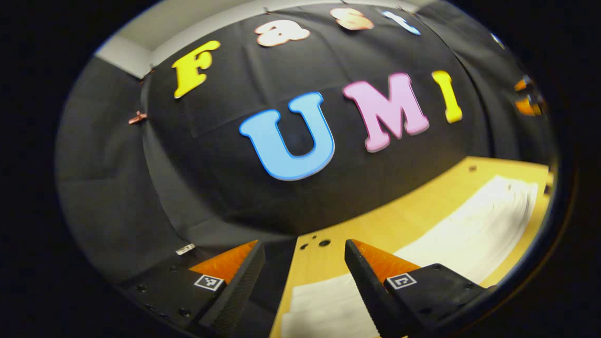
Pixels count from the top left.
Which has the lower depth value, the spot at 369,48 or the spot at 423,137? The spot at 369,48
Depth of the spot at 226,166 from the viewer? 56.8 centimeters
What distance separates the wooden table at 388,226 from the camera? 51.5 centimeters
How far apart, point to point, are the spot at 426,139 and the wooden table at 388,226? 42.3 centimeters
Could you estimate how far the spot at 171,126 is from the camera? 51.8 centimeters
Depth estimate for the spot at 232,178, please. 58.0 centimeters
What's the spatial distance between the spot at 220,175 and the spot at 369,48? 78.7 centimeters
